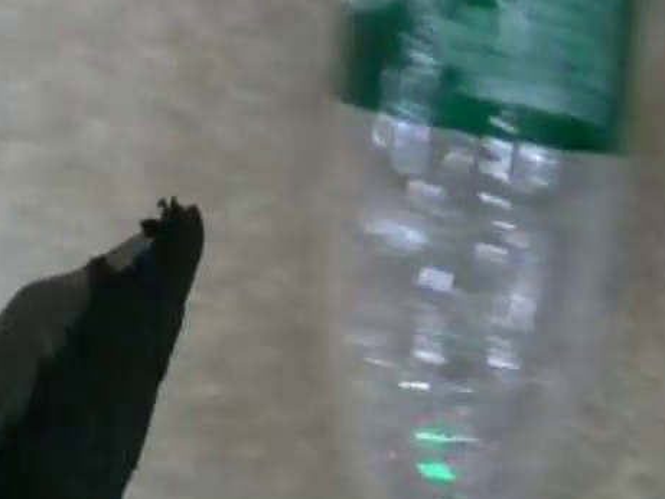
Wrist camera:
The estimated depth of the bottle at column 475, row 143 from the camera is 0.12 metres.
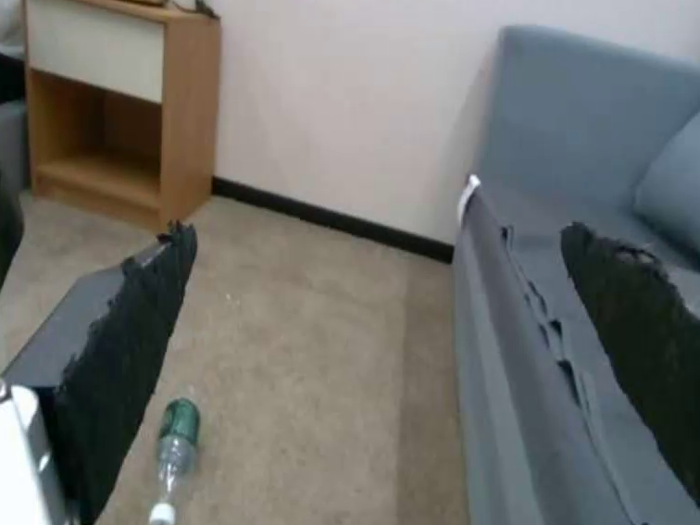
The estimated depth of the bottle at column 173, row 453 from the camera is 0.66 metres.
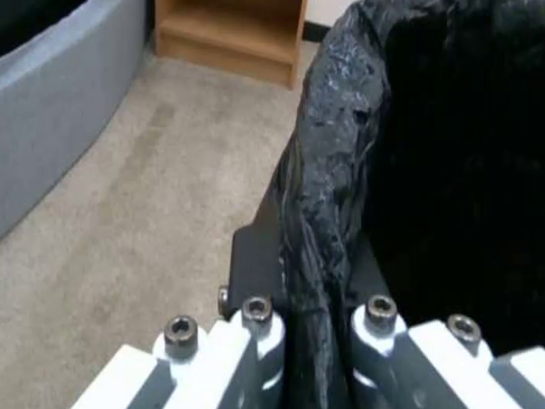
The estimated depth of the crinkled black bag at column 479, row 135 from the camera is 0.18 metres.
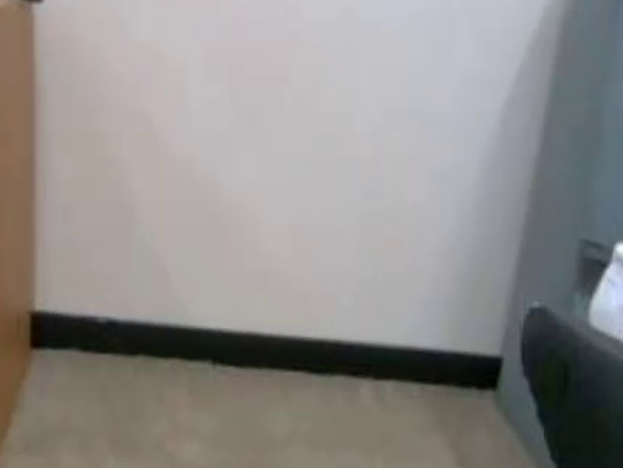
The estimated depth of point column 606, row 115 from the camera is 1.08 metres.
